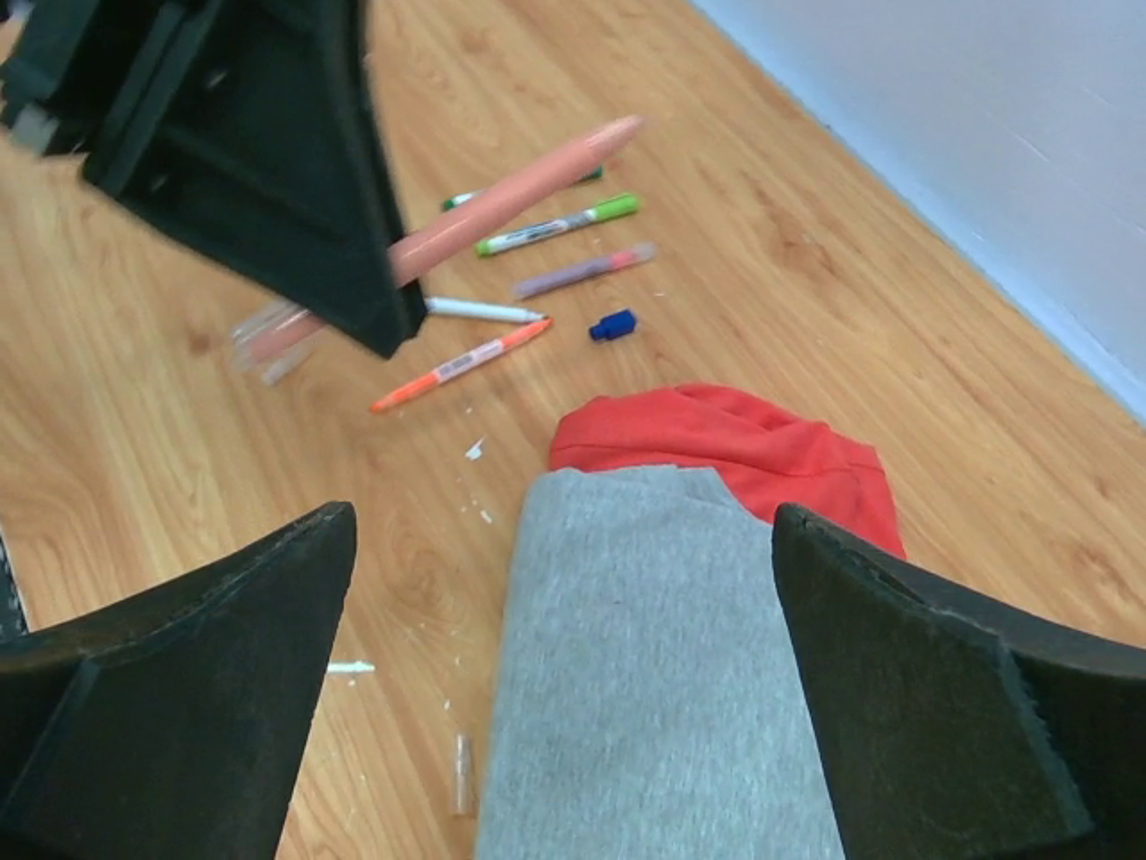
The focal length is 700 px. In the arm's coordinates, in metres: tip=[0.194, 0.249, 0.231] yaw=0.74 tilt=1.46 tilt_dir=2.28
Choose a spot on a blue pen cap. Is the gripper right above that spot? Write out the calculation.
Blue pen cap: pixel (618, 323)
Going straight down, the gripper lands at: (446, 720)
Offset right in the image ~ 0.089 m
Offset up in the image ~ 0.250 m
Image right, in the arm's axes = (cos(yaw), sin(yaw)) = (cos(0.74), sin(0.74)) = (0.738, 0.674)
Image up, in the arm's axes = (-sin(yaw), cos(yaw)) = (-0.674, 0.738)
Move = offset right * image right + offset up * image up = 0.089 * (0.738, 0.674) + 0.250 * (-0.674, 0.738) = (-0.103, 0.244) m
New position = tip + move = (0.194, 0.249) + (-0.103, 0.244) = (0.091, 0.493) m
Length of the move = sqrt((-0.103)**2 + 0.244**2) = 0.265 m
Lined up (within 0.02 m)? 0.265 >= 0.02, so no
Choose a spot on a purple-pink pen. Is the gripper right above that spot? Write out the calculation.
Purple-pink pen: pixel (641, 251)
Going straight down, the gripper lands at: (446, 720)
Offset right in the image ~ 0.112 m
Offset up in the image ~ 0.331 m
Image right, in the arm's axes = (cos(yaw), sin(yaw)) = (cos(0.74), sin(0.74)) = (0.738, 0.674)
Image up, in the arm's axes = (-sin(yaw), cos(yaw)) = (-0.674, 0.738)
Move = offset right * image right + offset up * image up = 0.112 * (0.738, 0.674) + 0.331 * (-0.674, 0.738) = (-0.140, 0.320) m
New position = tip + move = (0.194, 0.249) + (-0.140, 0.320) = (0.054, 0.569) m
Length of the move = sqrt((-0.140)**2 + 0.320**2) = 0.349 m
Lined up (within 0.02 m)? 0.349 >= 0.02, so no
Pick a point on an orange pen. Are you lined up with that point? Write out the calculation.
Orange pen: pixel (484, 353)
Going straight down, the gripper lands at: (446, 720)
Offset right in the image ~ 0.002 m
Offset up in the image ~ 0.213 m
Image right, in the arm's axes = (cos(yaw), sin(yaw)) = (cos(0.74), sin(0.74)) = (0.738, 0.674)
Image up, in the arm's axes = (-sin(yaw), cos(yaw)) = (-0.674, 0.738)
Move = offset right * image right + offset up * image up = 0.002 * (0.738, 0.674) + 0.213 * (-0.674, 0.738) = (-0.142, 0.159) m
New position = tip + move = (0.194, 0.249) + (-0.142, 0.159) = (0.052, 0.408) m
Length of the move = sqrt((-0.142)**2 + 0.159**2) = 0.213 m
Lined up (within 0.02 m)? 0.213 >= 0.02, so no
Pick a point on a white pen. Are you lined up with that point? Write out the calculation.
White pen: pixel (511, 312)
Going straight down, the gripper lands at: (446, 720)
Offset right in the image ~ 0.018 m
Offset up in the image ~ 0.249 m
Image right, in the arm's axes = (cos(yaw), sin(yaw)) = (cos(0.74), sin(0.74)) = (0.738, 0.674)
Image up, in the arm's axes = (-sin(yaw), cos(yaw)) = (-0.674, 0.738)
Move = offset right * image right + offset up * image up = 0.018 * (0.738, 0.674) + 0.249 * (-0.674, 0.738) = (-0.155, 0.196) m
New position = tip + move = (0.194, 0.249) + (-0.155, 0.196) = (0.039, 0.445) m
Length of the move = sqrt((-0.155)**2 + 0.196**2) = 0.250 m
Lined up (within 0.02 m)? 0.250 >= 0.02, so no
